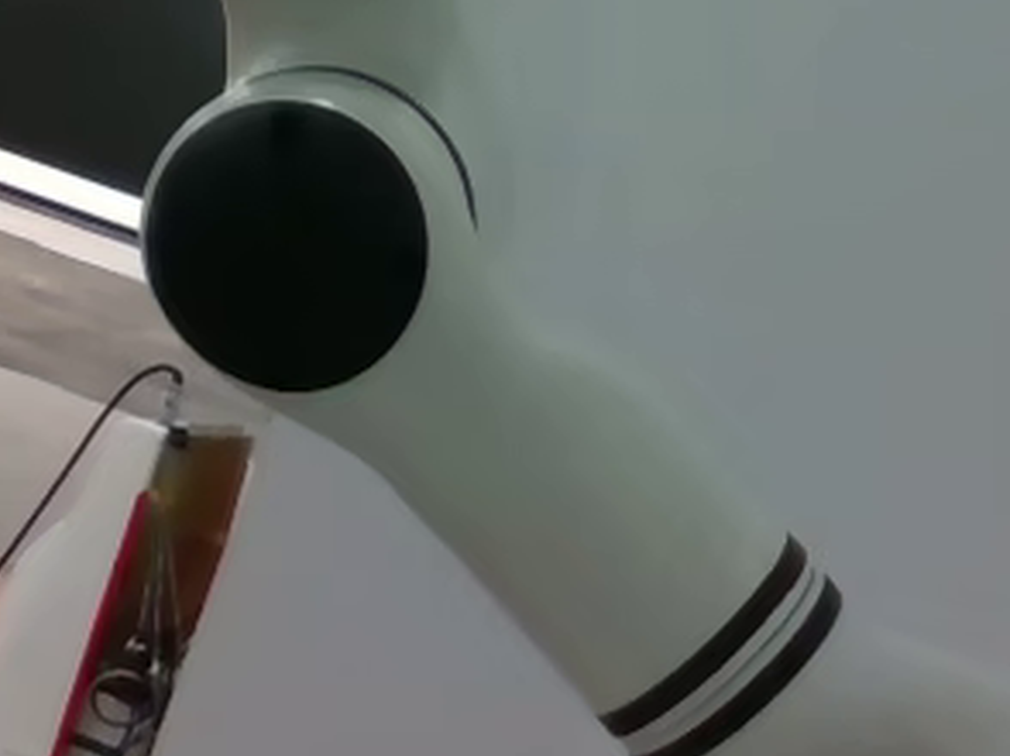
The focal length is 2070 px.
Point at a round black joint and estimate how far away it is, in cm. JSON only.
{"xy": [286, 225], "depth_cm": 36.3}
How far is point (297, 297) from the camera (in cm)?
36.5
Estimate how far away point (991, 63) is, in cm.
69.9
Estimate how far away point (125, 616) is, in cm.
150.4
